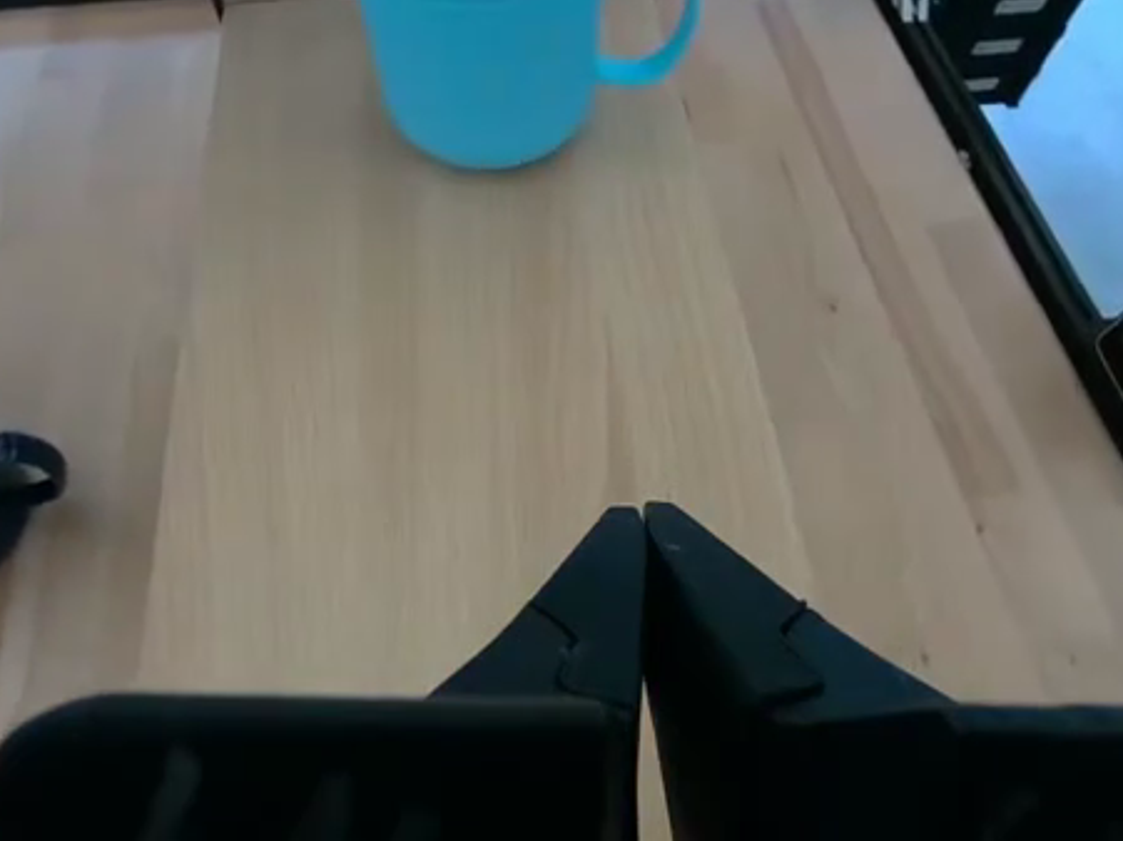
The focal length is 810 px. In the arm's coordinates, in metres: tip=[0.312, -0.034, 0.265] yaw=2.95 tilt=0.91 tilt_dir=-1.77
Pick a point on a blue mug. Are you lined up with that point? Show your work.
Blue mug: pixel (479, 11)
Where the gripper would land if it went straight down: (590, 789)
Gap right in the image ≈ -0.037 m
Gap up in the image ≈ 0.200 m
Image right, in the arm's axes = (cos(yaw), sin(yaw)) = (cos(2.95), sin(2.95)) = (-0.982, 0.190)
Image up, in the arm's axes = (-sin(yaw), cos(yaw)) = (-0.190, -0.982)
Move = gap right · image right + gap up · image up = -0.037 · (-0.982, 0.190) + 0.200 · (-0.190, -0.982) = (-0.002, -0.203) m
New position = tip + move = (0.312, -0.034) + (-0.002, -0.203) = (0.310, -0.237) m
Distance to move = √((-0.002)² + (-0.203)²) = 0.203 m
Lined up (within 0.02 m)? 0.203 ≥ 0.02, so no
